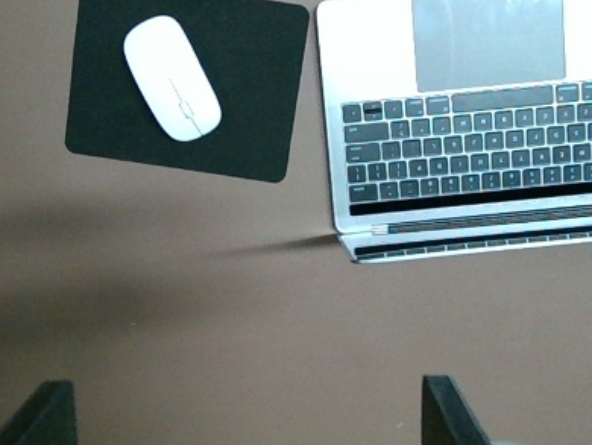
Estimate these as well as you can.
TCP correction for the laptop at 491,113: 192 mm right / 80 mm up
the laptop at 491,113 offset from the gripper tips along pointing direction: 373 mm
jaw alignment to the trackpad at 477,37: 177 mm right / 147 mm up
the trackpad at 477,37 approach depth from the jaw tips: 371 mm
